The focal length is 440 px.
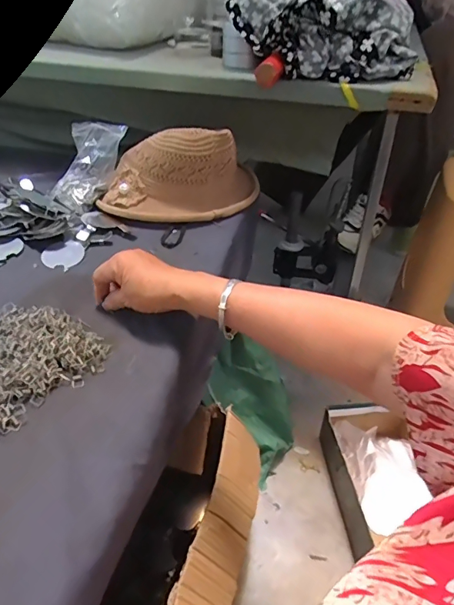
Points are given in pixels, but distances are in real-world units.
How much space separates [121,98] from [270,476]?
782 millimetres

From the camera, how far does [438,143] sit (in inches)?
44.01

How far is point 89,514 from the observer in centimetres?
34.0

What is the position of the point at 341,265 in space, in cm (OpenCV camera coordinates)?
(29.1, -9.5, 111.4)

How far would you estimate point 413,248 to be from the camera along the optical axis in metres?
1.176

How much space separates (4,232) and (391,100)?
1.811 feet

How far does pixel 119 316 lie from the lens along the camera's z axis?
1.653 ft

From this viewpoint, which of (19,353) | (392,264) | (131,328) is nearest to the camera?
(19,353)

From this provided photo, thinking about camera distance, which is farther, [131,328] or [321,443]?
[321,443]

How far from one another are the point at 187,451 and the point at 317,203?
4.412 feet

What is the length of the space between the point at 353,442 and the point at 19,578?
726 mm

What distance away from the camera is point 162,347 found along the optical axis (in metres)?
0.465

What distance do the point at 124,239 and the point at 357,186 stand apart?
3.412ft

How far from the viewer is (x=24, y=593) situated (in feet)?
0.981

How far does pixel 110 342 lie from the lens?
0.470 metres

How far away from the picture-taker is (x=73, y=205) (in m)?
0.669

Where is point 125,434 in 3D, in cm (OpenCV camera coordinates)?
(-9.2, 11.9, 39.5)

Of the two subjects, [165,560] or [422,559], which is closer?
[422,559]

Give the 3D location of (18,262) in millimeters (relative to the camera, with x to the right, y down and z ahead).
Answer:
(-275, -53, 576)

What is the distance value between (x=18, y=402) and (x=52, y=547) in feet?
0.455

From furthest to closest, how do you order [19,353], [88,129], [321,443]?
[321,443]
[88,129]
[19,353]

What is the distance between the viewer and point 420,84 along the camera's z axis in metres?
0.605
